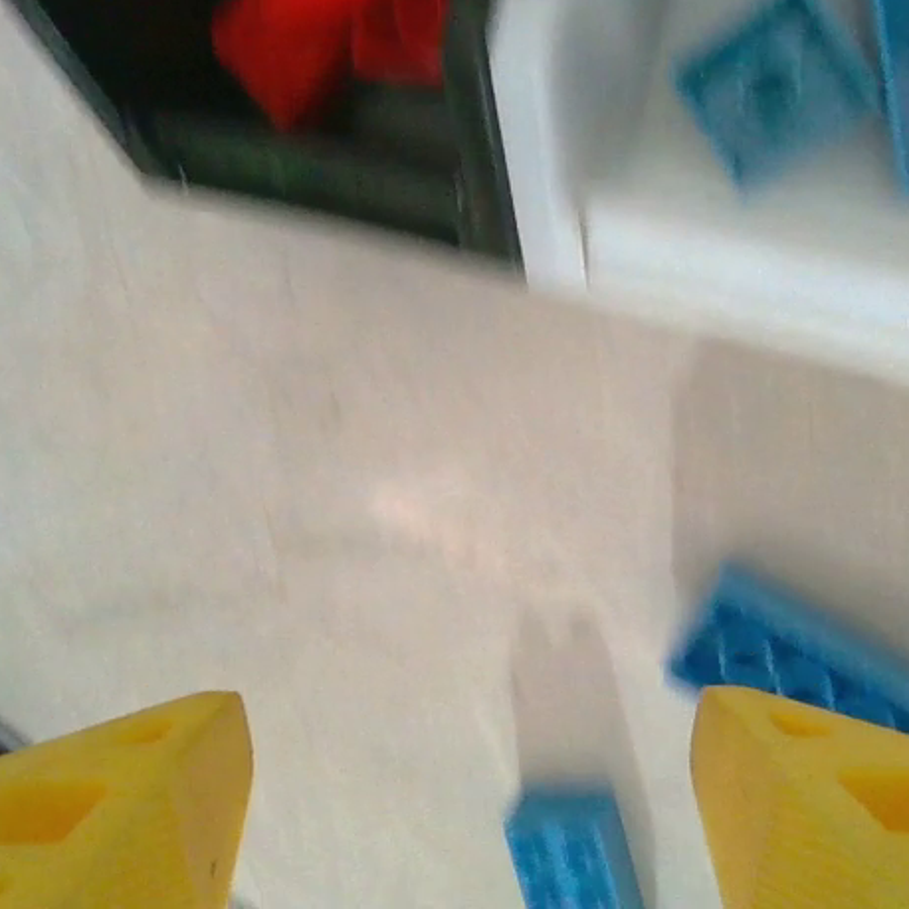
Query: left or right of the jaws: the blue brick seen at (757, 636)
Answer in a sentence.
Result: To reach the blue brick seen at (757, 636), the hand has to go right.
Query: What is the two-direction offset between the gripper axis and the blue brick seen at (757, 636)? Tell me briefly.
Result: It's 7.3cm to the right and 5.8cm down.
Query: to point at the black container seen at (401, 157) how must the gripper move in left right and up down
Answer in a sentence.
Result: Getting the TCP in line with the black container seen at (401, 157) takes 1.5cm to the left and 5.1cm up.
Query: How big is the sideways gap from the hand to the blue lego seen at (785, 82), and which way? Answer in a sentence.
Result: The lateral offset of the blue lego seen at (785, 82) from the gripper fingertips is 6.7cm to the right.
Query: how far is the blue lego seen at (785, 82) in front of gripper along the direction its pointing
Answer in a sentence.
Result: Depth-wise, along the approach, the blue lego seen at (785, 82) lies in front of the fingers by 11.1cm.
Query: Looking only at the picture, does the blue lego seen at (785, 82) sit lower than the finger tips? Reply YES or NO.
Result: NO.
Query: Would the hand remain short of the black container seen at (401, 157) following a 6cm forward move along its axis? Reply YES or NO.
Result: YES
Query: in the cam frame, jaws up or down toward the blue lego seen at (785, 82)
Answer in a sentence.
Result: Per the wrist feed, pointing the jaws at the blue lego seen at (785, 82) needs a move up.
